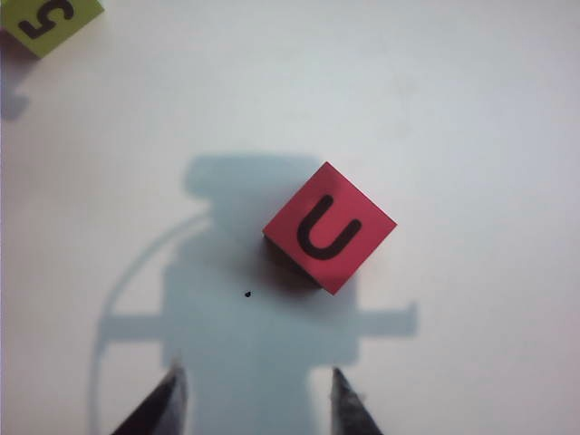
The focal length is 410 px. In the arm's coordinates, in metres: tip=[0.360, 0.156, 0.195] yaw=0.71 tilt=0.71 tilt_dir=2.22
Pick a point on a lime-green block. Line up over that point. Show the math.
Lime-green block: at (41, 23)
Spot straight below the gripper: (271, 315)
Gap right in the picture ≈ -0.137 m
Gap up in the picture ≈ 0.168 m
Picture right, in the arm's axes = (cos(yaw), sin(yaw)) = (cos(0.71), sin(0.71)) = (0.758, 0.652)
Picture up, in the arm's axes = (-sin(yaw), cos(yaw)) = (-0.652, 0.758)
Move = gap right × picture right + gap up × picture up = -0.137 × (0.758, 0.652) + 0.168 × (-0.652, 0.758) = (-0.213, 0.038) m
New position = tip + move = (0.360, 0.156) + (-0.213, 0.038) = (0.147, 0.194) m
Length of the move = √((-0.213)² + 0.038²) = 0.216 m
Lined up before the move (within 0.02 m)? 0.216 ≥ 0.02, so no
